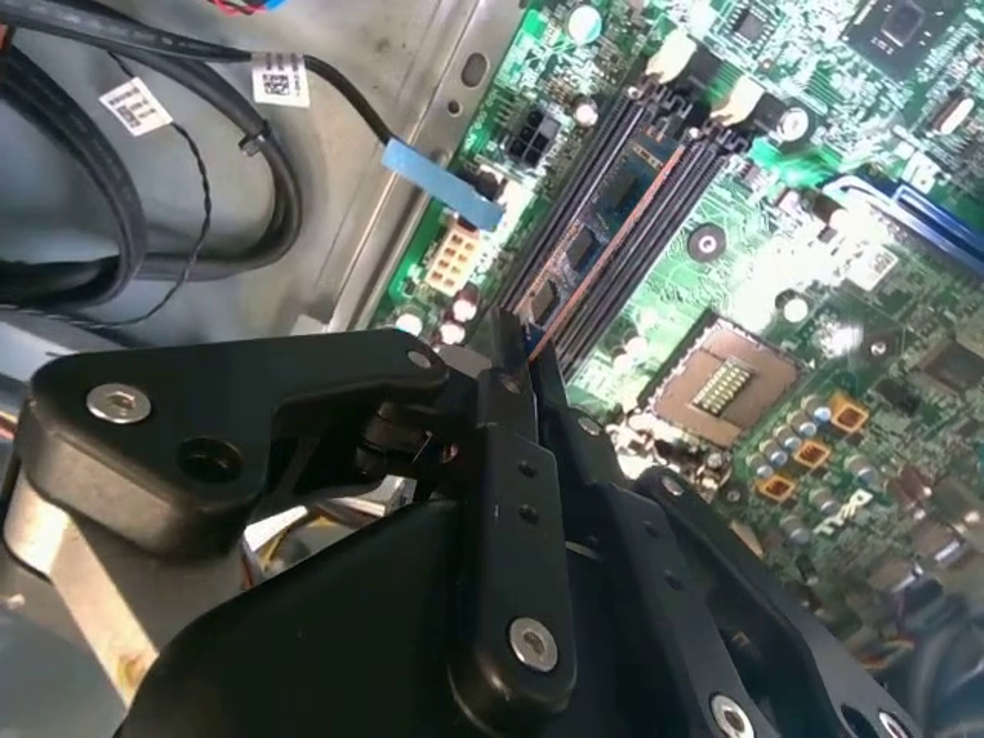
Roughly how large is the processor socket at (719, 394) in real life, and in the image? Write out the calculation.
Physical size ~ 4.0 cm
Opposite edges: (697, 434), (754, 337)
Size in pixels = sqrt((754 - 697)**2 + (434 - 337)**2) = 113 px
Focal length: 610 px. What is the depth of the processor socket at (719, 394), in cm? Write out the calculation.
Depth = focal length * physical size / size in pixels = 610 * 4.0 / 113 = 21.6 cm
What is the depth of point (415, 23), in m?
0.17
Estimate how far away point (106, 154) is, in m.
0.16
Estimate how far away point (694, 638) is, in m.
0.07
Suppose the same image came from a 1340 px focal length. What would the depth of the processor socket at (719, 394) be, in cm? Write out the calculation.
Depth = focal length * physical size / size in pixels = 1340 * 4.0 / 113 = 47.4 cm
